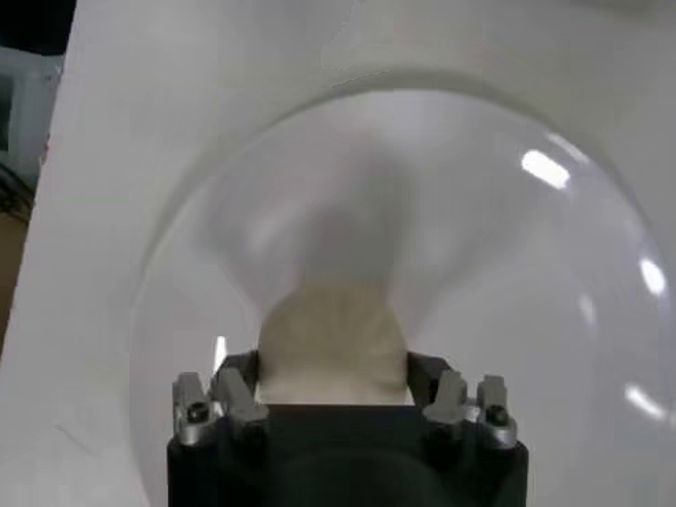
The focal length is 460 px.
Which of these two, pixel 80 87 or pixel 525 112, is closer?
pixel 80 87

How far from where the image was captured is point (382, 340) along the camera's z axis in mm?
231

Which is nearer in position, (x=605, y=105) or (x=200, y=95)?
(x=200, y=95)

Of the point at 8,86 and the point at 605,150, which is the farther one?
the point at 8,86

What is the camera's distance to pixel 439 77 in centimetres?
28.3

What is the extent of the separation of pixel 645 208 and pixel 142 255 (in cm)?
31.3

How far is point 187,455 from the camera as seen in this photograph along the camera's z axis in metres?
0.14

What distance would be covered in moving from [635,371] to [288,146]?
24.6cm

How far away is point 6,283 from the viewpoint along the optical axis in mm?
924

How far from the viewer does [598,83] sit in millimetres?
295

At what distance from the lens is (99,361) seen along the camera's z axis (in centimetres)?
26.0

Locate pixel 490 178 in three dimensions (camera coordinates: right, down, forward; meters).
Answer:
(0.088, -0.044, 0.271)

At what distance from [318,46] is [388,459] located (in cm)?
23.2

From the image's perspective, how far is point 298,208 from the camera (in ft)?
0.86

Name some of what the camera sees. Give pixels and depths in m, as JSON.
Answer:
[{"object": "plate", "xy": [581, 248], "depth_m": 0.279}]

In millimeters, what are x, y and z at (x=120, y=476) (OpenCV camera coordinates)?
(-130, 133, 262)

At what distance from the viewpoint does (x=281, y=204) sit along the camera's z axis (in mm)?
261

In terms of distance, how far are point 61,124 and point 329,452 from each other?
24.0 centimetres
